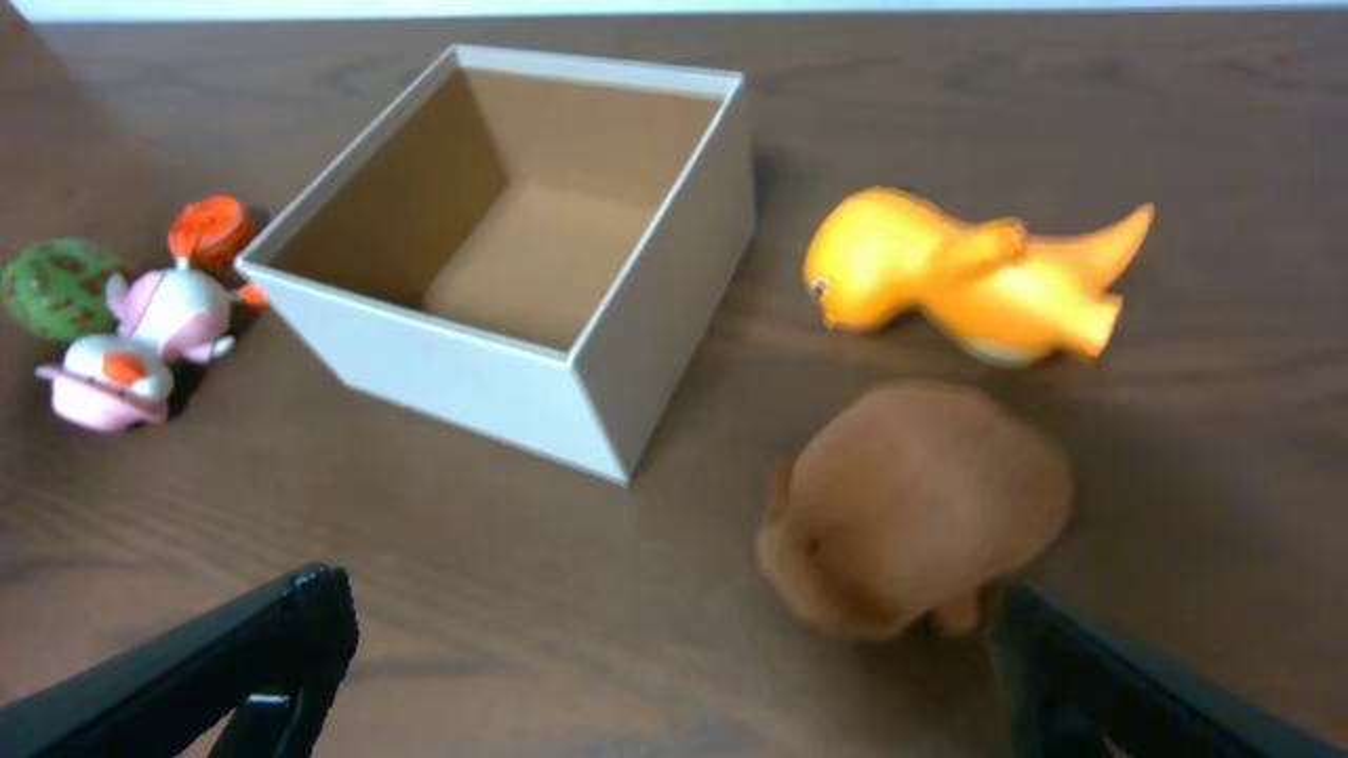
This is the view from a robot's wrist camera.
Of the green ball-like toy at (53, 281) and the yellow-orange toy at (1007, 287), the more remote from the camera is the green ball-like toy.
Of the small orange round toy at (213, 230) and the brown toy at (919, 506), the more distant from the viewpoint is the small orange round toy.
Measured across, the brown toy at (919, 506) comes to 10.3 cm.
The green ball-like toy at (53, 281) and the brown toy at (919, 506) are 49.2 cm apart.
